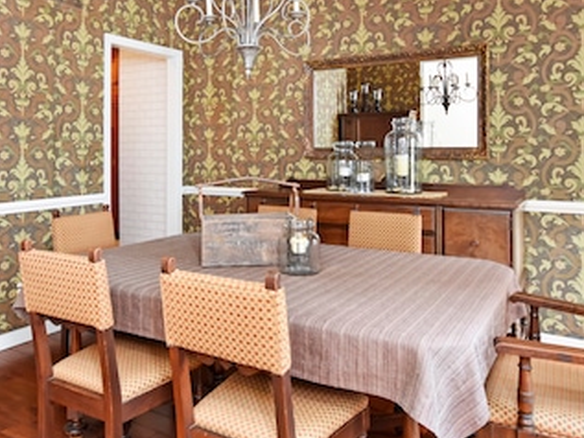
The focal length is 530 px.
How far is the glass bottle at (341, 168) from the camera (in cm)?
387.3
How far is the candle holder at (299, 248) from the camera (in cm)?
218.6
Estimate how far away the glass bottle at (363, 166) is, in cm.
377.7
